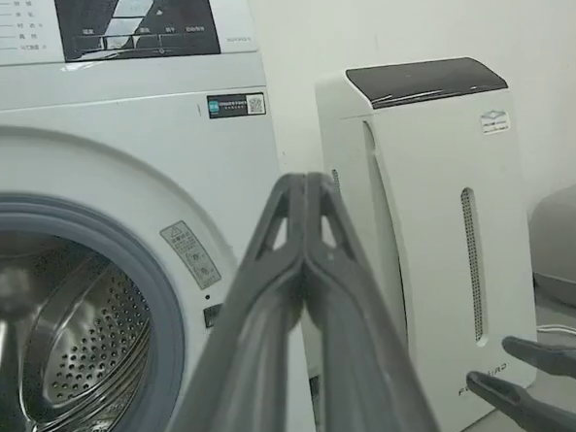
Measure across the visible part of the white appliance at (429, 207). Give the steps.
Actual size ≈ 73.2 cm
Edges: (408, 63), (462, 429)
Size in pixels = √((462 - 408)² + (429 - 63)²) = 370 px
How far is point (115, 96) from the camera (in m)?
0.441
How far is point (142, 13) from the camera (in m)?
0.450
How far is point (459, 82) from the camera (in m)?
0.926
